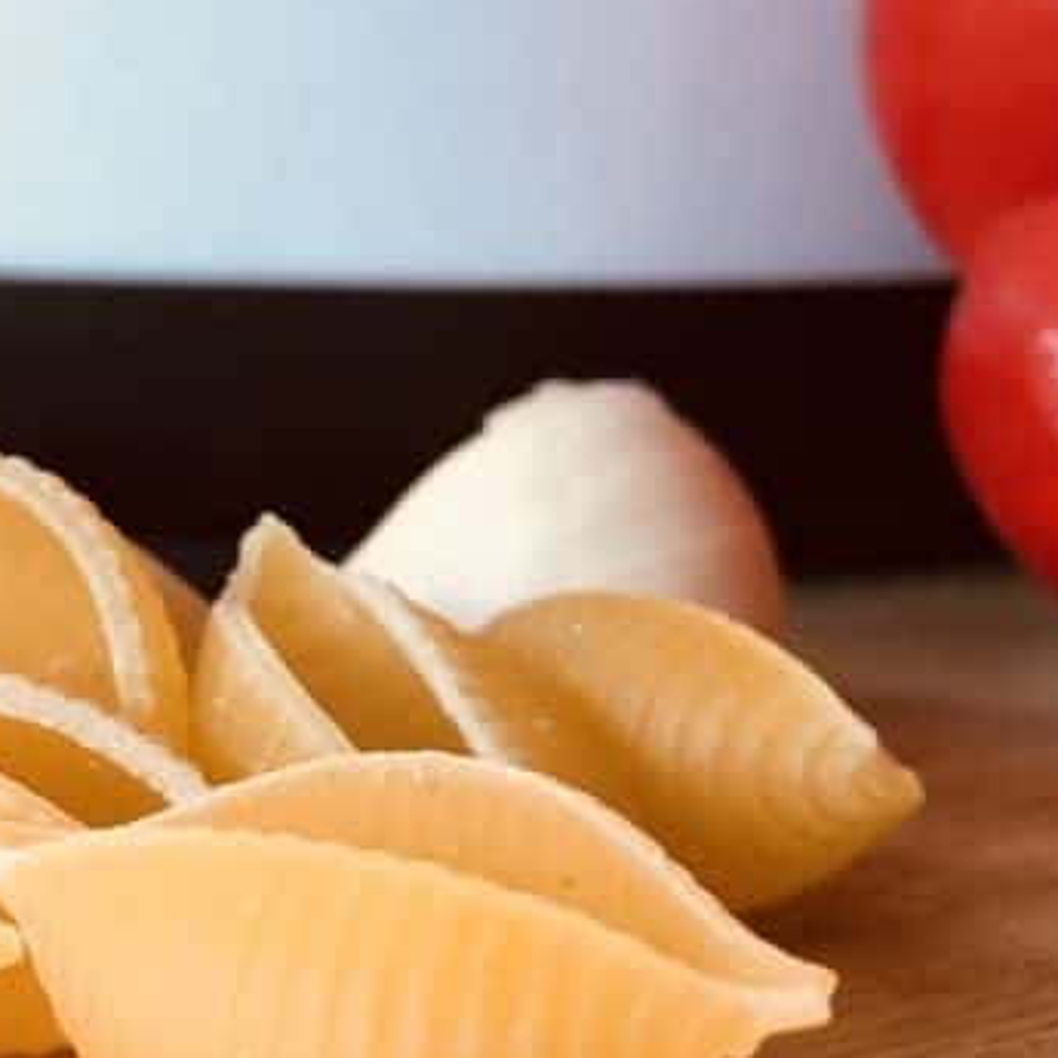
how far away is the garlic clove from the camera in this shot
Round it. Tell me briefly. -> About 12 in from the camera.
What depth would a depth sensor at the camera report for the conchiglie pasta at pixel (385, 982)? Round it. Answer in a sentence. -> The camera is 9 in from the conchiglie pasta at pixel (385, 982).
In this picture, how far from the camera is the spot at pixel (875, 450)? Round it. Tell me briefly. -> Approximately 13 in.
